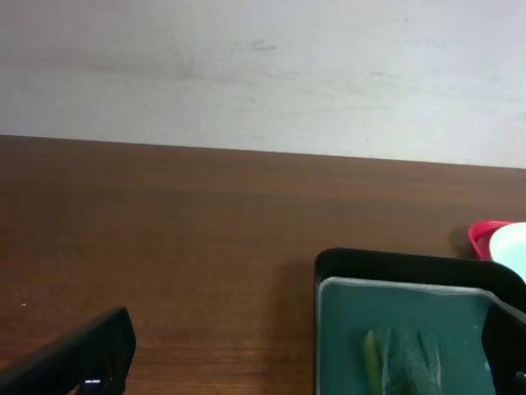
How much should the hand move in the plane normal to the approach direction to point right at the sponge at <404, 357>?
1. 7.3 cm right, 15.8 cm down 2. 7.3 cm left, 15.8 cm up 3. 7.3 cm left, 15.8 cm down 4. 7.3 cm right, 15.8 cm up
1. 7.3 cm right, 15.8 cm down
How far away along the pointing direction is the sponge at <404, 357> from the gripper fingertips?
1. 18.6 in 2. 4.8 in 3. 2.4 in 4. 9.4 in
2. 4.8 in
